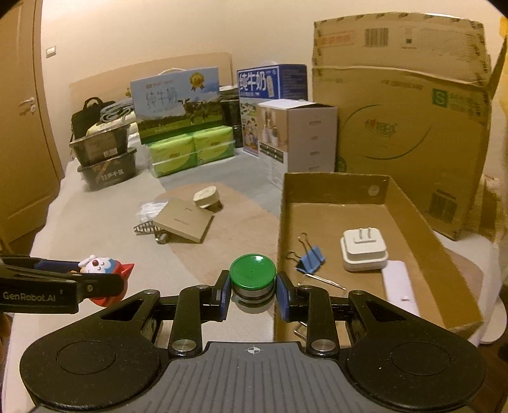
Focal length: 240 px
Looking through the camera, the cardboard box seen at <297, 132> is about 0.431 metres away.
The green lid measures 0.025 metres across.
Comparing the green lid with the white plug adapter seen at <362, 246>, the object at greater depth is the white plug adapter.
The vector from the green lid seen at <251, 271> to the white plug adapter seen at <362, 246> has a length of 0.219 metres.
